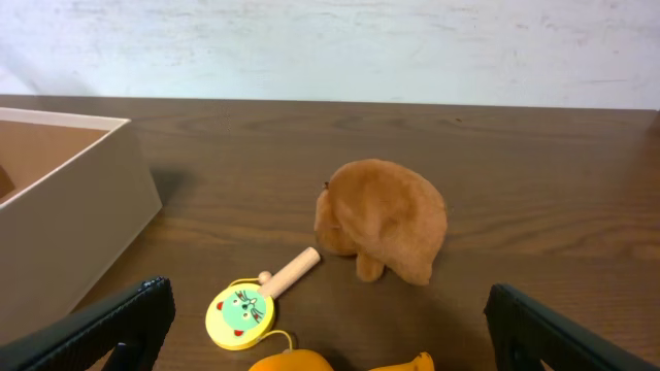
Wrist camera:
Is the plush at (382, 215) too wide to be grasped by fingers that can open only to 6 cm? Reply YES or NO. YES
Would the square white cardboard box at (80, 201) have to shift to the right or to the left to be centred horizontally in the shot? right
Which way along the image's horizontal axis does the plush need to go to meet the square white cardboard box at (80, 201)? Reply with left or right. left
